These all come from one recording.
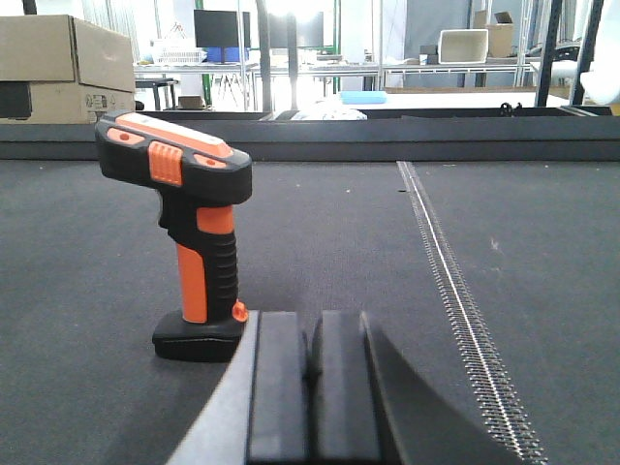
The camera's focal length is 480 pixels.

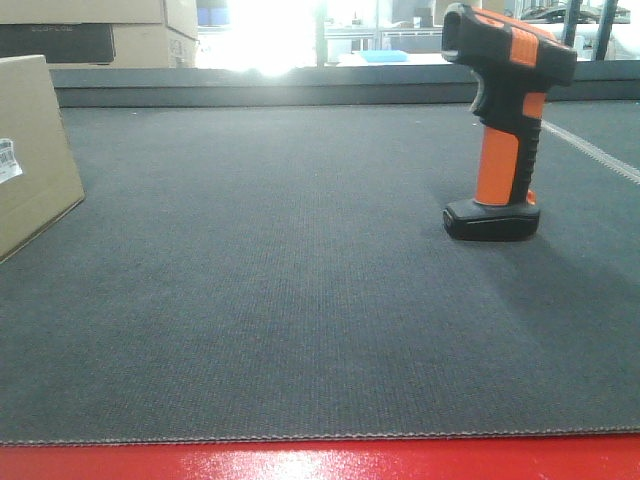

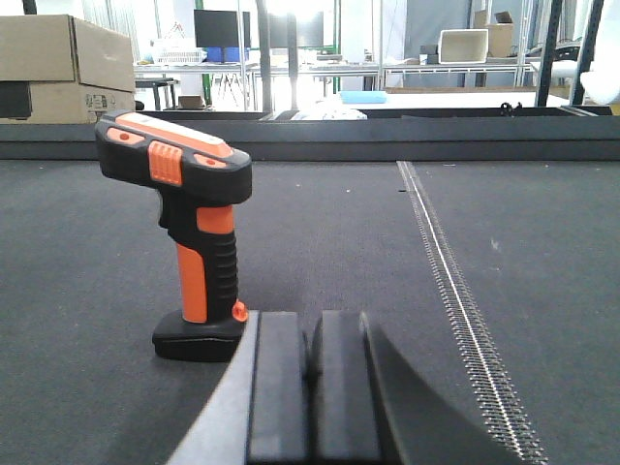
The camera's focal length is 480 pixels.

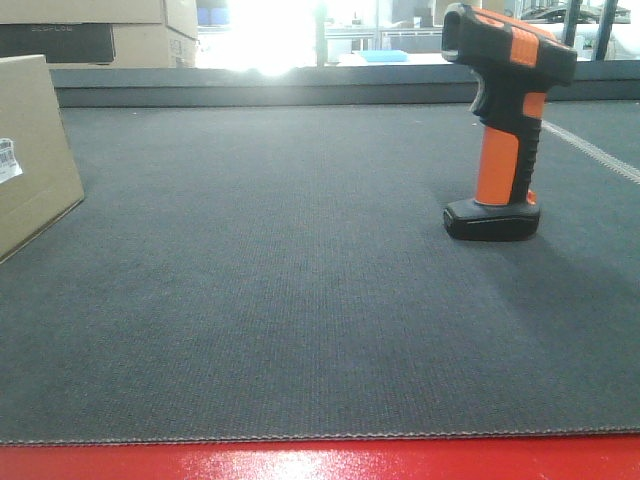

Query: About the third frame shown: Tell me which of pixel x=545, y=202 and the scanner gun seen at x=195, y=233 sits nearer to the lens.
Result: scanner gun seen at x=195, y=233
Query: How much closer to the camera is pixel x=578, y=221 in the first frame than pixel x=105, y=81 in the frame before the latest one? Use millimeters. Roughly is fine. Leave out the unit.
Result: 471
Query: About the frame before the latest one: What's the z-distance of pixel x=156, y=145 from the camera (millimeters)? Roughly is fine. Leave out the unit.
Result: 323
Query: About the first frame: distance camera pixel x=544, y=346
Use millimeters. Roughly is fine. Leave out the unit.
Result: 389
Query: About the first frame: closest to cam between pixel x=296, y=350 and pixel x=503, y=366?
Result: pixel x=296, y=350
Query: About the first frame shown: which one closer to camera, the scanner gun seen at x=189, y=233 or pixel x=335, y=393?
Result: pixel x=335, y=393
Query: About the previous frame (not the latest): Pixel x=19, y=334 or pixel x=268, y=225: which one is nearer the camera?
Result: pixel x=19, y=334
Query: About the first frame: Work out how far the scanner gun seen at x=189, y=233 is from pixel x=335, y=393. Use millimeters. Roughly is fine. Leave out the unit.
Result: 283
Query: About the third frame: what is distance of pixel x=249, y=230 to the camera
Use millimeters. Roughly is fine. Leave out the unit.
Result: 639
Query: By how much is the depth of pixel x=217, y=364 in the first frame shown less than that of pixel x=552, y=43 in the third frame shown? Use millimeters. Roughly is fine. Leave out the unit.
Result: 1489
